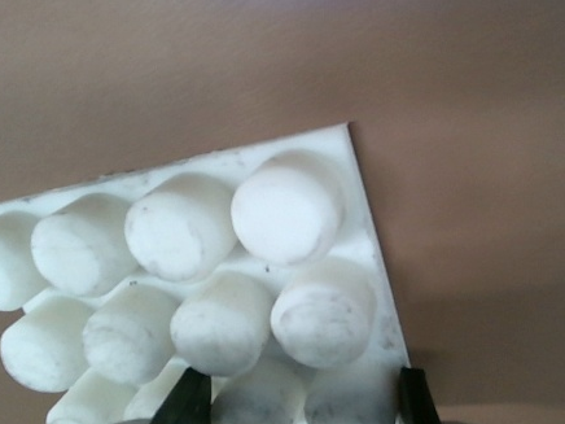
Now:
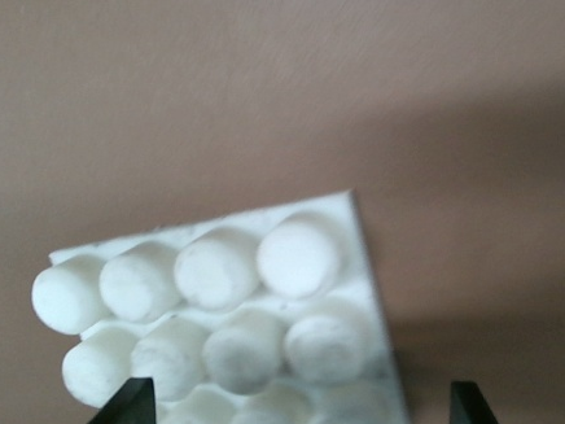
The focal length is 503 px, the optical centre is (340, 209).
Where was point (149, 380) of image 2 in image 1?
on the gripper
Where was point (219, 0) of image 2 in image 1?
out of view
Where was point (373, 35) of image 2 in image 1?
out of view
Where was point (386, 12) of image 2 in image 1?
out of view
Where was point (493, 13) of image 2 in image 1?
out of view
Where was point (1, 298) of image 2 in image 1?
out of view
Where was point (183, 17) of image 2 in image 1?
out of view
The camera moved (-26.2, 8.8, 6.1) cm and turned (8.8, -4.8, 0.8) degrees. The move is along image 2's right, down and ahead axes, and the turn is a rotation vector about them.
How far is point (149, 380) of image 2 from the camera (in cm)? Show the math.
In image 1: it moves with the camera, so can't triangulate
Estimated depth ≈ 14.6 cm
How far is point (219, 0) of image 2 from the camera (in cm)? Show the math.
In image 1: out of view, so can't triangulate
Estimated depth ≈ 16.6 cm
